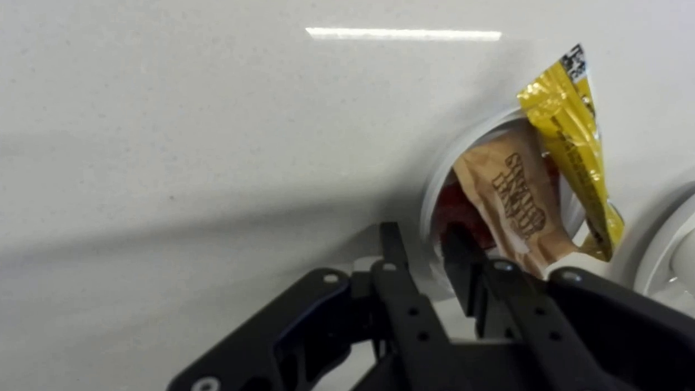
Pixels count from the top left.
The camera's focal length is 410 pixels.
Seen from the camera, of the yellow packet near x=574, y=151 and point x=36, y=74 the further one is the yellow packet near x=574, y=151.
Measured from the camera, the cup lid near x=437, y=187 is 163 mm away.
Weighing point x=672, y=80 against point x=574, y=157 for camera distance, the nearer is point x=574, y=157.
